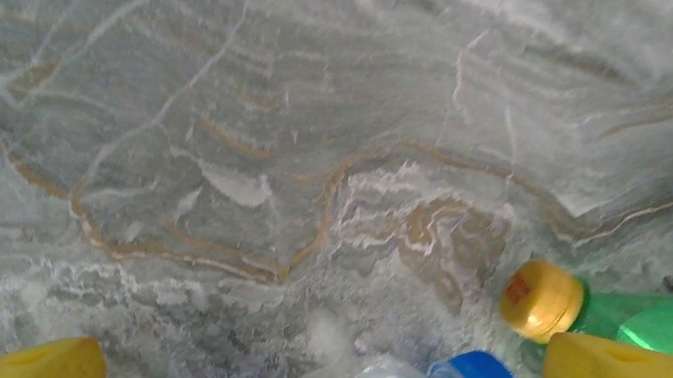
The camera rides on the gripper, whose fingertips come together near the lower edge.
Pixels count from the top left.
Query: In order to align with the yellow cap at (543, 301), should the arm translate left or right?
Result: Right.
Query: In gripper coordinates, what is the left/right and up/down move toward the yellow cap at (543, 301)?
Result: Right 0.08 m / down 0.03 m.
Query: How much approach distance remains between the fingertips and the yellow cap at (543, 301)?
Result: 0.06 m.
